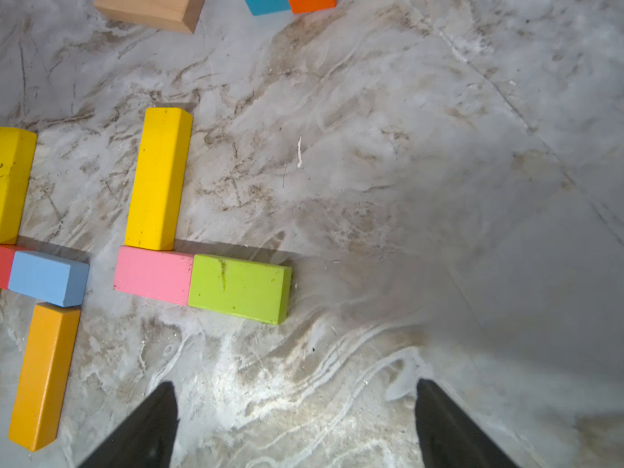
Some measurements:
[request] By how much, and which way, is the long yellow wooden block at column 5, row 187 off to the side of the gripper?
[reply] Left by 23.8 cm
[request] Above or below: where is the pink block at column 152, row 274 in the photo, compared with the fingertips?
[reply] Above
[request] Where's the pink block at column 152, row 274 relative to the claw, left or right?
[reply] Left
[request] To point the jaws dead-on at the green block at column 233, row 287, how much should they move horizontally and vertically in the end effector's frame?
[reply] Left by 3.9 cm, then down by 2.2 cm
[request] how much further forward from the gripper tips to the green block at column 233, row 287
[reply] 8.0 cm
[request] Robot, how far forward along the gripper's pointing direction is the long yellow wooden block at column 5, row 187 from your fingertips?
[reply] 16.7 cm
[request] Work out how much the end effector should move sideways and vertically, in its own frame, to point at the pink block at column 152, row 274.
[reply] Left by 9.5 cm, then down by 2.5 cm
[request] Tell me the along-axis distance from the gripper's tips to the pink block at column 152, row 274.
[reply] 9.7 cm
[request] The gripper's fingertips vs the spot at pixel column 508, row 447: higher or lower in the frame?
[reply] Higher
